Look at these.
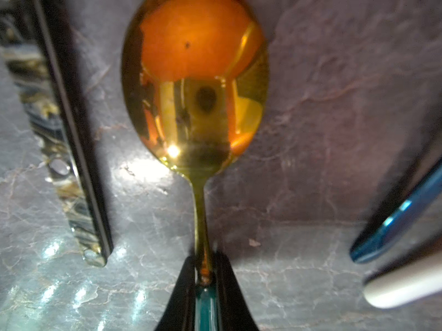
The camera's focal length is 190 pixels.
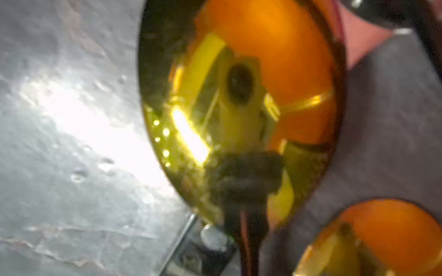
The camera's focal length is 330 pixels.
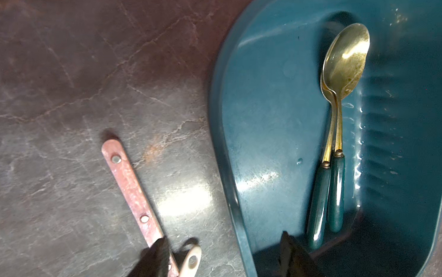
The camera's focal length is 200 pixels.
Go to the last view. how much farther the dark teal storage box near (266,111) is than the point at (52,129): 37 millimeters
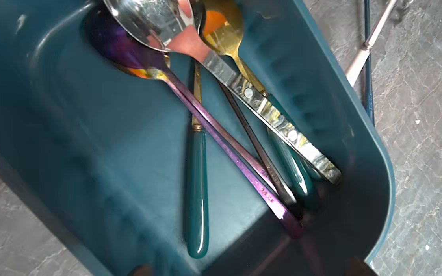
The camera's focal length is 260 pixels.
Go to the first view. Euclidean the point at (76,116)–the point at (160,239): 61 millimeters
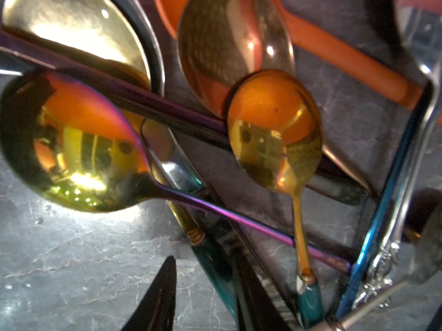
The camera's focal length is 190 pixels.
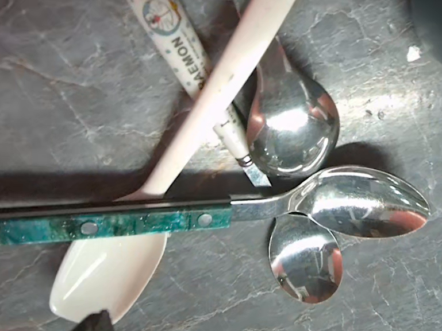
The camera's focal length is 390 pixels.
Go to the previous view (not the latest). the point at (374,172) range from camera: 107 millimeters
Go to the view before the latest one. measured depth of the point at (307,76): 85 millimeters
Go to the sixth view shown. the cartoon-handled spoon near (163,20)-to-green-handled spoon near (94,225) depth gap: 35 millimeters
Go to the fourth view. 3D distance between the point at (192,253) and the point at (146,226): 37 millimeters
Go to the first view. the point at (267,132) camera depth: 64 millimeters
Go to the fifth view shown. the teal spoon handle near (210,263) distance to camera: 94 millimeters
